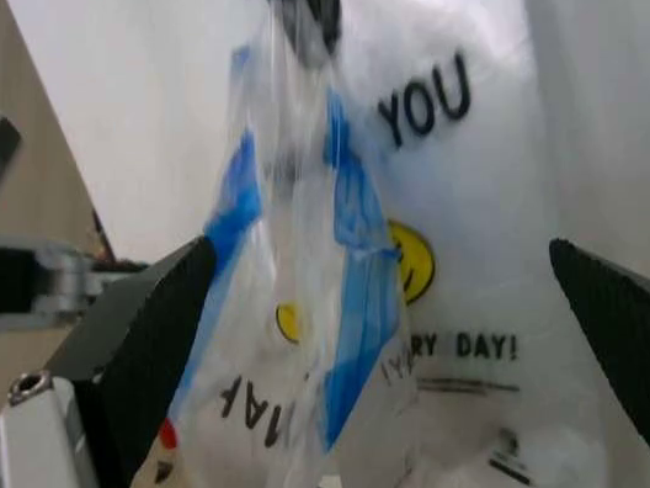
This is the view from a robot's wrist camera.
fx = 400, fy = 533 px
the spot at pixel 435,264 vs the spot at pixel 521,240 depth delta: 0.06m
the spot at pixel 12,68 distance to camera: 1.94m
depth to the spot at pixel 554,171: 0.23m
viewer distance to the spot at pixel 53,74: 0.82m
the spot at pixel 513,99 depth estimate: 0.23m
